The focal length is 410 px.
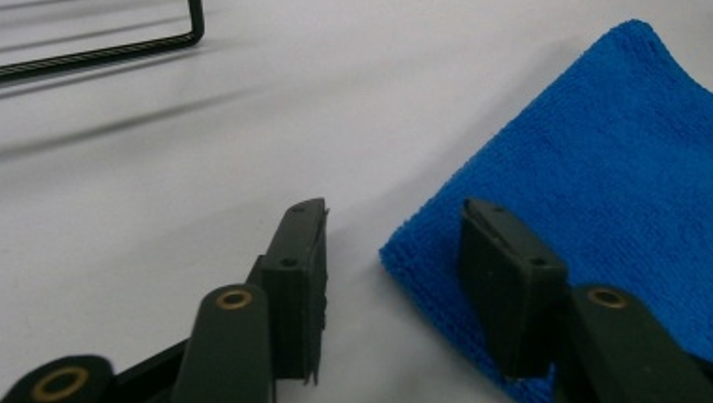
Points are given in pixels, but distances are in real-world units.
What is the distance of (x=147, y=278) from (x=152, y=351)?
19 mm

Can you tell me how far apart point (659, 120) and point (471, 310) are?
115 mm

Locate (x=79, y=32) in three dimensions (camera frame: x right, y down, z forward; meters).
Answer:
(-0.093, -0.057, 0.134)

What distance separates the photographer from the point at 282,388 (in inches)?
3.87

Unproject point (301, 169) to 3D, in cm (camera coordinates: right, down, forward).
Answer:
(-1.7, -1.0, 12.7)

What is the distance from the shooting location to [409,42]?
0.17m

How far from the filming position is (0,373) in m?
0.09

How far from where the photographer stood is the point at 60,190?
0.358 feet

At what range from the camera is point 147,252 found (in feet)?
0.35

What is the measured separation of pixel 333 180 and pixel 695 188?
118mm

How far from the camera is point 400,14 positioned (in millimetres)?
172

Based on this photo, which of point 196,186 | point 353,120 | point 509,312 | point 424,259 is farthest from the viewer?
point 353,120

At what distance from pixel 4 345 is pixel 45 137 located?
5.8 centimetres

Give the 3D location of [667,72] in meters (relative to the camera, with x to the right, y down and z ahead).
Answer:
(0.121, -0.050, 0.160)

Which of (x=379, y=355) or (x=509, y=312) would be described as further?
(x=379, y=355)

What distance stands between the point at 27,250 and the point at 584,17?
9.43 inches

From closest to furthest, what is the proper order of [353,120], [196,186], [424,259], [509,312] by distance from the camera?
[509,312], [424,259], [196,186], [353,120]

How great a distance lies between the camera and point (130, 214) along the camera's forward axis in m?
0.11

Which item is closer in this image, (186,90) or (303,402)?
(303,402)

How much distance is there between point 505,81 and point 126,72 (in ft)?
0.46

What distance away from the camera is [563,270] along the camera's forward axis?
0.07 m

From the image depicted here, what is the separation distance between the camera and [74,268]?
0.330 ft
